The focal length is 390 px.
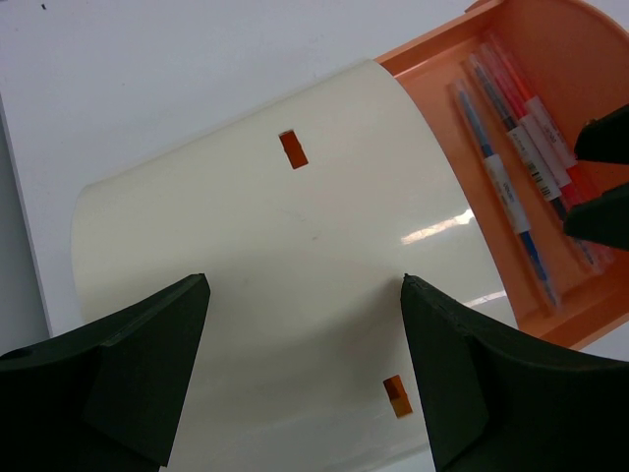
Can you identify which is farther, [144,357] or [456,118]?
[456,118]

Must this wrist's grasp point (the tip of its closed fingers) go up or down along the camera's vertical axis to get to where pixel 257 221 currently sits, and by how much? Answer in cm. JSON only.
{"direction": "up", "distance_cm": 2.5}

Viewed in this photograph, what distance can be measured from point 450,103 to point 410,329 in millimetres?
158

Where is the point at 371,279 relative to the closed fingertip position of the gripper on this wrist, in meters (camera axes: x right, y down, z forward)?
(0.028, -0.001, 0.003)

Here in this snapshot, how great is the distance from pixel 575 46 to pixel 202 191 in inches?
7.77

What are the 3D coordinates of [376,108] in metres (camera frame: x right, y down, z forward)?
(0.026, -0.056, 0.170)

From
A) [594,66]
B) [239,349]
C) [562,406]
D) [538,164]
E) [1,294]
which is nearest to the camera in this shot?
[562,406]

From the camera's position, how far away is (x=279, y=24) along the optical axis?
425 millimetres

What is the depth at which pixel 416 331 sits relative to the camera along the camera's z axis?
0.430ft

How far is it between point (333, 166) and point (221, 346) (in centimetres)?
8.6

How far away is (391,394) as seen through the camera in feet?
0.52

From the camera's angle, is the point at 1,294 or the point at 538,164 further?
the point at 1,294

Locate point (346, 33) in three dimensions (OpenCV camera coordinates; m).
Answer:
(0.031, -0.224, 0.423)

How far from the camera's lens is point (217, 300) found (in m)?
0.15

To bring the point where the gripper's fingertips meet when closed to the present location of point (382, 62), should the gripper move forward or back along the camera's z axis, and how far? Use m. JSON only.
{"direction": "forward", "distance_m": 0.064}

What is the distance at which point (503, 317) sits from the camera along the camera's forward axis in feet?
0.51

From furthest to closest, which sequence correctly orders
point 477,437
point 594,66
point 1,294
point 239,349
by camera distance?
point 1,294 > point 594,66 > point 239,349 > point 477,437

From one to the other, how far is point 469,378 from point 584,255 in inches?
7.36

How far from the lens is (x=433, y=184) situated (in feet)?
0.51

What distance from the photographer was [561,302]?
0.22m

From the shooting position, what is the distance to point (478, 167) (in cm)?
23.4

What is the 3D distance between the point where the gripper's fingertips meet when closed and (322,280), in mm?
10

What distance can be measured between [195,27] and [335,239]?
38.7cm

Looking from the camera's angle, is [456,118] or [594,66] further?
[456,118]

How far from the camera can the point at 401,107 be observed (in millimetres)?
168

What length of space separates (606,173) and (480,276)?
0.12m

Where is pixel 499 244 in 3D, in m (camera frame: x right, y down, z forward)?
(0.108, 0.005, 0.229)
